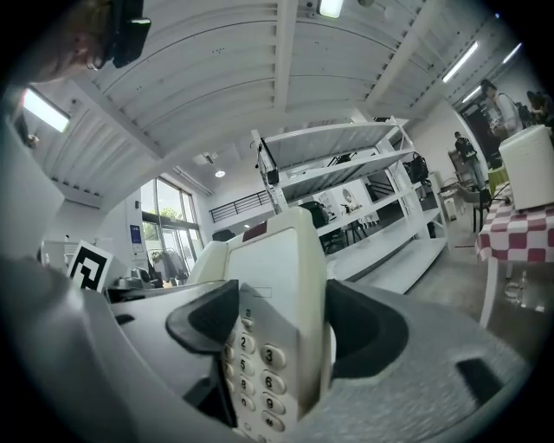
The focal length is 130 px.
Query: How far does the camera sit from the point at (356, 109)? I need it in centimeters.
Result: The point at (356, 109) sits about 168.7 centimeters away.
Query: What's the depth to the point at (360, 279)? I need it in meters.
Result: Roughly 1.340 meters.
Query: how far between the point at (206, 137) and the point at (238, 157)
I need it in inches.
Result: Best guess: 209.8 inches.
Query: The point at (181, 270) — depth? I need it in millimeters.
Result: About 3139 millimeters from the camera.
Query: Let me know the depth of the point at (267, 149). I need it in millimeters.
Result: It's about 941 millimeters away.
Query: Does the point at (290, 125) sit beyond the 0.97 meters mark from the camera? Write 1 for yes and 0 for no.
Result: 1
